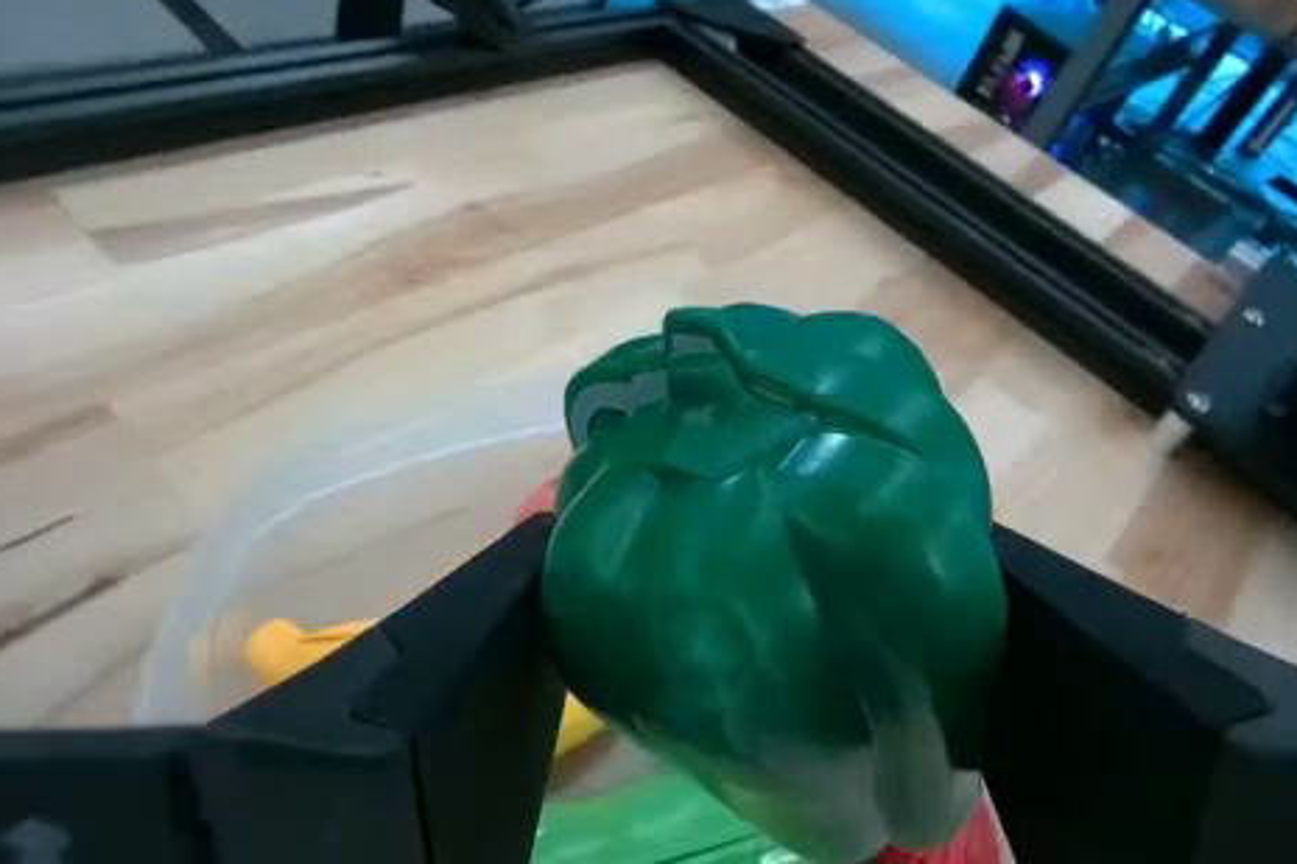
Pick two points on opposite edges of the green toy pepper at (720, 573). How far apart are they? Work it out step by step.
Actual size: about 4.2 cm
Edge pixels: (549, 553), (1002, 608)
Apparent size = sqrt((1002 - 549)^2 + (608 - 553)^2) = 456 px
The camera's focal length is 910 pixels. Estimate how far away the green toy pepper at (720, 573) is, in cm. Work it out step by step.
Distance from the camera = focal length * actual size / apparent size = 910 * 4.2 / 456 = 8.4 cm
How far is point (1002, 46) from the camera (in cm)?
235.5
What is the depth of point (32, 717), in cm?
18.1
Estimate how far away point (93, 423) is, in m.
0.23
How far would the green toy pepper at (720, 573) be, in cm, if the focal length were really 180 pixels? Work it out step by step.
Distance from the camera = focal length * actual size / apparent size = 180 * 4.2 / 456 = 1.7 cm
